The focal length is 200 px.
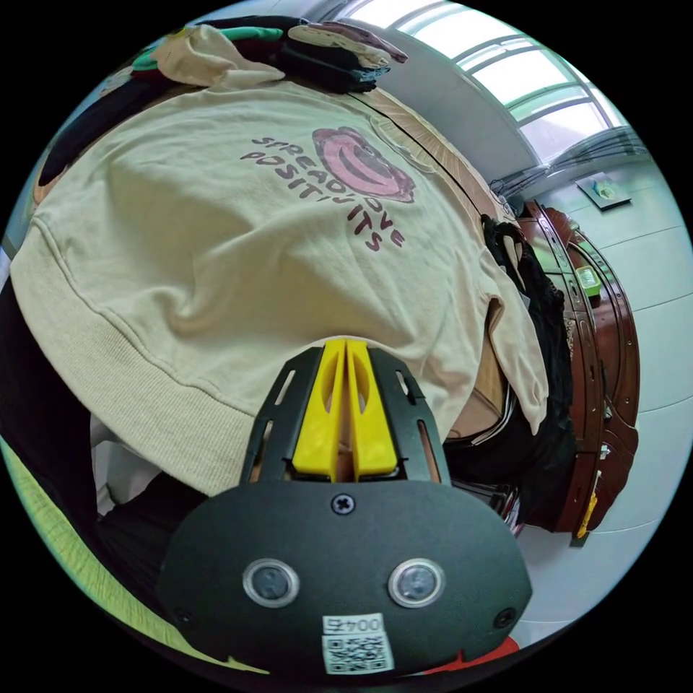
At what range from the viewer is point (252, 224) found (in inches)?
6.04

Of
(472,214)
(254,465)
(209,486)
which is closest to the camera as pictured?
(254,465)

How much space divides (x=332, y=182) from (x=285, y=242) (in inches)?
5.35

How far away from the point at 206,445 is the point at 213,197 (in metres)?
0.219

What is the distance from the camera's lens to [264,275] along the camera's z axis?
162mm

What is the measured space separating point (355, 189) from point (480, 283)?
1.009 ft

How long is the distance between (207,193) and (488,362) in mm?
493

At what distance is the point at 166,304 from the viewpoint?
0.419 feet

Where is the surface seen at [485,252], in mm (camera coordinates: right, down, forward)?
(378, -263, 423)

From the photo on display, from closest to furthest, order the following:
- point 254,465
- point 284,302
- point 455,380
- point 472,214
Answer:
point 254,465 → point 284,302 → point 455,380 → point 472,214

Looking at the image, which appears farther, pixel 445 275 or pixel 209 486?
pixel 445 275

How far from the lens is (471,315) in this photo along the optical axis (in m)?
0.301

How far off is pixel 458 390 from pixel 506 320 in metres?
0.283

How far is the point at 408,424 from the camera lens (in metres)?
0.071

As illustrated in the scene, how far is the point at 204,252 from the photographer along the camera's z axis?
0.141 m

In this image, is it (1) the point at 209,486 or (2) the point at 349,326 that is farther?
(2) the point at 349,326

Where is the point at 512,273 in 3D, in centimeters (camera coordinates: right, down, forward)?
(52.4, -24.1, 46.8)

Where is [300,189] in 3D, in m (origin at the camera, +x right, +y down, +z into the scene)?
(-0.048, -0.184, 0.185)

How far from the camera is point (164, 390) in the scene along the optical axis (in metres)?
0.116

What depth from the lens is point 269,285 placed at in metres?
0.165

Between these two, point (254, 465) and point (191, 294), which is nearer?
point (254, 465)

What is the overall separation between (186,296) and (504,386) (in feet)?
1.855

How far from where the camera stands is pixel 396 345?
215 mm
